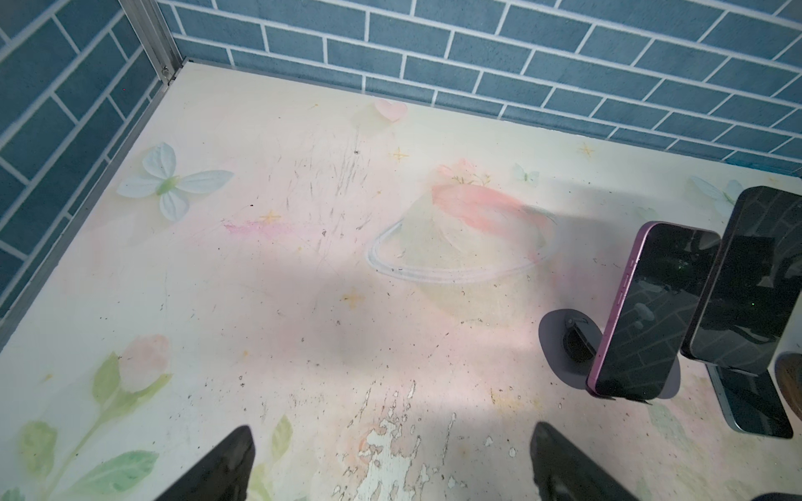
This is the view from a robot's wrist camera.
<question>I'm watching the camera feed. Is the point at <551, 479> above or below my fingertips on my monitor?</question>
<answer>below</answer>
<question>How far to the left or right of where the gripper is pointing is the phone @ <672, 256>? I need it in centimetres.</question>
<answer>23.3 right</answer>
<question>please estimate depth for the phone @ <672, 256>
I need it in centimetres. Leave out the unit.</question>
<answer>22.8</answer>
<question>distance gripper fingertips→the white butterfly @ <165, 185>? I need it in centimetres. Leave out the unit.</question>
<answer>39.2</answer>
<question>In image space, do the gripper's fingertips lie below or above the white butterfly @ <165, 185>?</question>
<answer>below</answer>
